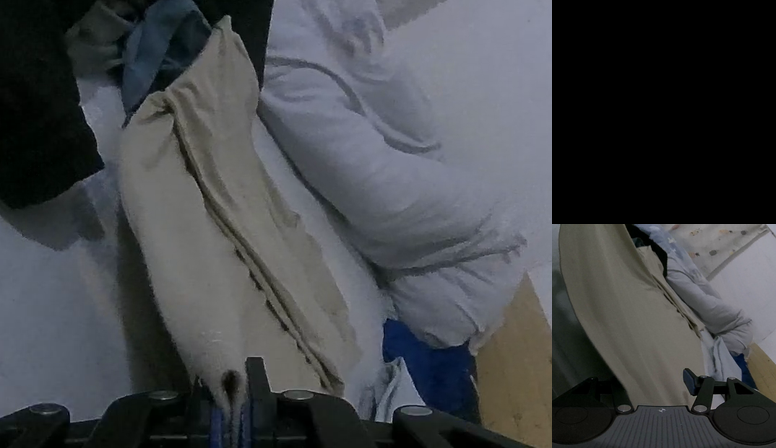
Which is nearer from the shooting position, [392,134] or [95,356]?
[95,356]

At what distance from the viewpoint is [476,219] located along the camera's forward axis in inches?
41.97

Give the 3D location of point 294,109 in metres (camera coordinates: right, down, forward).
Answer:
(0.028, -0.177, 0.812)

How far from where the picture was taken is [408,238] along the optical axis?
1.032 meters

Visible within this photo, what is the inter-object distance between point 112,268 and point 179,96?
17.6 centimetres

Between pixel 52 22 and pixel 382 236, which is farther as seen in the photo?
pixel 382 236

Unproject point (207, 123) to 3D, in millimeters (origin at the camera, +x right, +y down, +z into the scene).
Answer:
(-63, -94, 493)

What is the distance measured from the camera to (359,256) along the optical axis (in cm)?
108.5

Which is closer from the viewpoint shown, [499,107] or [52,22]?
[52,22]

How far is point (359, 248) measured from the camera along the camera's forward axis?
1.071 metres

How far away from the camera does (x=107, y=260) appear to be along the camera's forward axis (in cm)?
35.0

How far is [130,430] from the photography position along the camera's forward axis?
0.083 meters

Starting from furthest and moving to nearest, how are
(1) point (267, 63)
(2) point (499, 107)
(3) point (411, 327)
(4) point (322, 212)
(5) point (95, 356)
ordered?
(2) point (499, 107) > (3) point (411, 327) > (4) point (322, 212) > (1) point (267, 63) > (5) point (95, 356)

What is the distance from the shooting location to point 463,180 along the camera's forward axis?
3.477 ft

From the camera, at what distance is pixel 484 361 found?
1.453 m

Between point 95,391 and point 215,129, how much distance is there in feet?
0.949

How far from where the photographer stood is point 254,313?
48.7 centimetres

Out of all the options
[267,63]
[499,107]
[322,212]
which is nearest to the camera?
[267,63]

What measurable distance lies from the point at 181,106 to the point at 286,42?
386 millimetres

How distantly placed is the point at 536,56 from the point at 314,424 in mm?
1557

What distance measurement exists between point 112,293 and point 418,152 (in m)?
0.959

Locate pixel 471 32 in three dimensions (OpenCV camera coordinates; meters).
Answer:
(0.542, -0.524, 1.335)

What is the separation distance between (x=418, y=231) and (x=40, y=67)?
2.857 ft
